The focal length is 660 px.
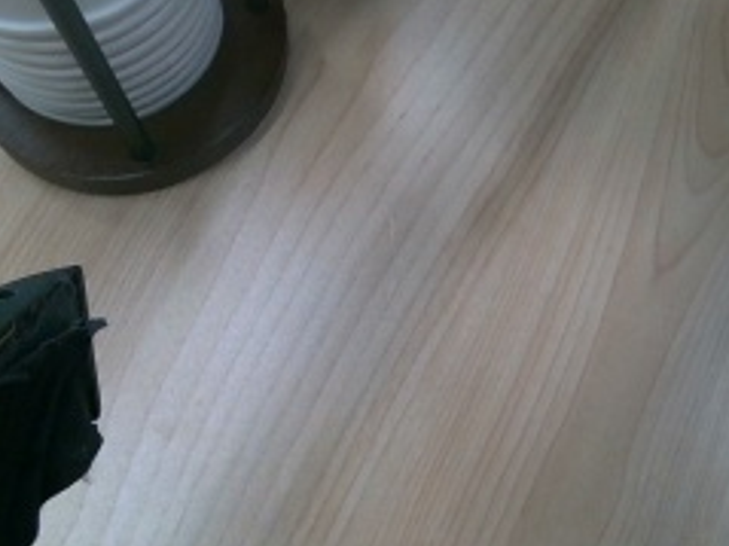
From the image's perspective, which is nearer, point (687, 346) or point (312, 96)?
point (687, 346)

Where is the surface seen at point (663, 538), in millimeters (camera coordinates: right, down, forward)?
(81, 72, 180)

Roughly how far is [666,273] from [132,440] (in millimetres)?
167

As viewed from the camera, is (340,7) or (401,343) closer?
(401,343)

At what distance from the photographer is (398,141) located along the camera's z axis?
0.219 metres

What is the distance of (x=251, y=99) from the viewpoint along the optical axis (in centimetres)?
21.1

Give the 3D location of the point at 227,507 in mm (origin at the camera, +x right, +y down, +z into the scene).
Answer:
(-38, 65, 180)

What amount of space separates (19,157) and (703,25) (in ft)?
0.772

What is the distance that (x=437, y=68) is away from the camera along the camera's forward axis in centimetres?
22.8

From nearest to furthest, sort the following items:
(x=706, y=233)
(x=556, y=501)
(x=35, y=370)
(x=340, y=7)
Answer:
(x=35, y=370) < (x=556, y=501) < (x=706, y=233) < (x=340, y=7)

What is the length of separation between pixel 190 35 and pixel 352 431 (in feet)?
0.409

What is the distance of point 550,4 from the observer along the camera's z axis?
0.238 m

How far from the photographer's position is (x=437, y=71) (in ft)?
0.748

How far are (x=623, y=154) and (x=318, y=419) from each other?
0.130m

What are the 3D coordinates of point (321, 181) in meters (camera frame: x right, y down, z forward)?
(-0.014, -0.029, 0.214)

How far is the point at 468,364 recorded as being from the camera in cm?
19.5

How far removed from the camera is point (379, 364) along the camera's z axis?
0.638 ft

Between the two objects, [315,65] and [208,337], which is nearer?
[208,337]

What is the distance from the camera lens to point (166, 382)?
0.192 meters

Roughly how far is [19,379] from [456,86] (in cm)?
18.4

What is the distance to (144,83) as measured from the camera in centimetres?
19.3

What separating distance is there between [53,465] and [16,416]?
0.037 ft

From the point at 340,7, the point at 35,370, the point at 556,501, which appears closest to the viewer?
the point at 35,370
